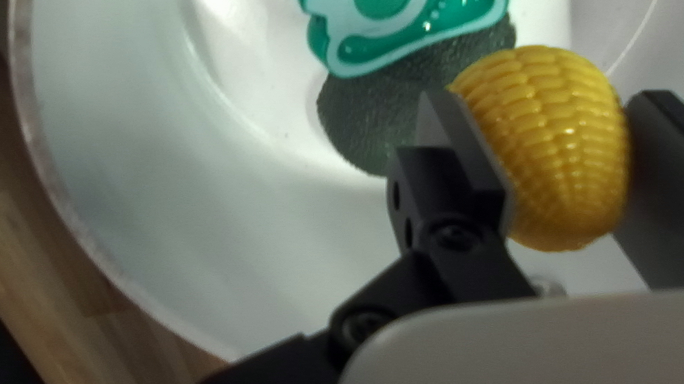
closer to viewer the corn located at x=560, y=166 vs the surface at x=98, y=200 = The corn located at x=560, y=166
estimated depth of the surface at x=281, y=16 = 22.2 centimeters
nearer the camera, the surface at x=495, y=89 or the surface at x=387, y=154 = The surface at x=495, y=89
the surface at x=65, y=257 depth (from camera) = 39.0 centimeters
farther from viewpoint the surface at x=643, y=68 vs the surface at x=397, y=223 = The surface at x=643, y=68
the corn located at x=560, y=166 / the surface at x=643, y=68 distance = 10.2 centimeters
